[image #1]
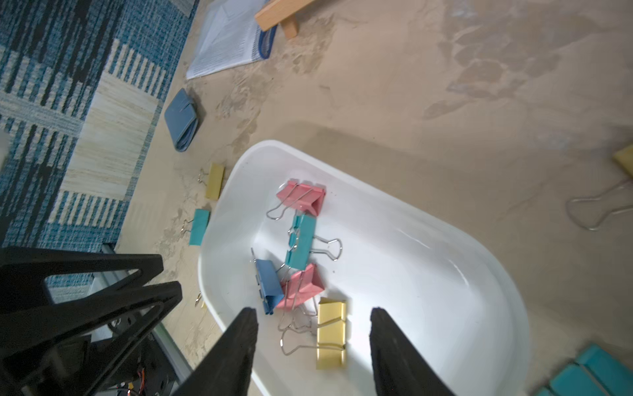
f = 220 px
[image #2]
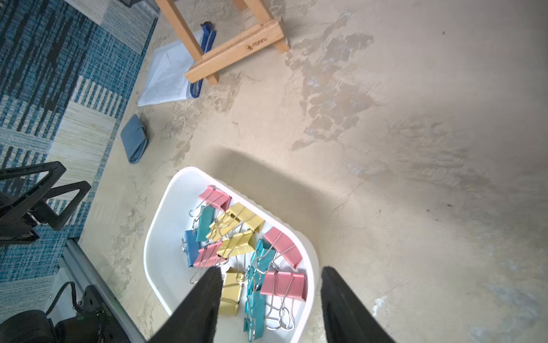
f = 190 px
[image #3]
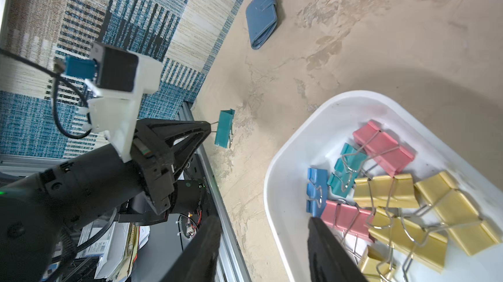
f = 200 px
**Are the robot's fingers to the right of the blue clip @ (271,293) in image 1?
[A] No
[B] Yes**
B

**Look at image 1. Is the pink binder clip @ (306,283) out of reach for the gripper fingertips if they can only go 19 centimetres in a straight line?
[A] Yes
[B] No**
B

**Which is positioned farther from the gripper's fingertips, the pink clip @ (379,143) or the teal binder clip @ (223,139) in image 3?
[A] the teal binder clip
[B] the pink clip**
A

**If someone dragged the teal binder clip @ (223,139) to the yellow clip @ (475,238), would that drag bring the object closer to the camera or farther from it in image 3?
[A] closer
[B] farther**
A

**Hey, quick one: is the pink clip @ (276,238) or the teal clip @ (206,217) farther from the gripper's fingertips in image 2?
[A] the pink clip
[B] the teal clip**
B

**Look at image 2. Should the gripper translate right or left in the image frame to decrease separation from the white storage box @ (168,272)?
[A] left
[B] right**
A

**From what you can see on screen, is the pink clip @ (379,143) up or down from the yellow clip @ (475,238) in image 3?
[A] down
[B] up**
B

